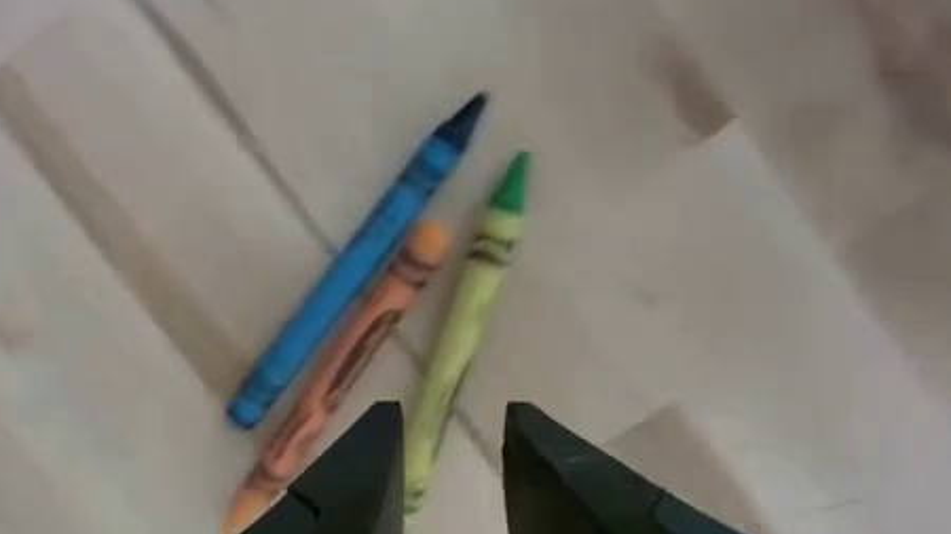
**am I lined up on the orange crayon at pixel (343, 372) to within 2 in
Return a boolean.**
true

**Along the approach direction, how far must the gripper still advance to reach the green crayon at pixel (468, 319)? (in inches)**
1.9 in

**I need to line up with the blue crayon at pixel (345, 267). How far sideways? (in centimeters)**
left: 2.3 cm

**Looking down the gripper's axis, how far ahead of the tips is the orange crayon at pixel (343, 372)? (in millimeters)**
48 mm

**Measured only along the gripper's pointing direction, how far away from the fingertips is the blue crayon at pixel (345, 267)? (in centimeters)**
5.3 cm

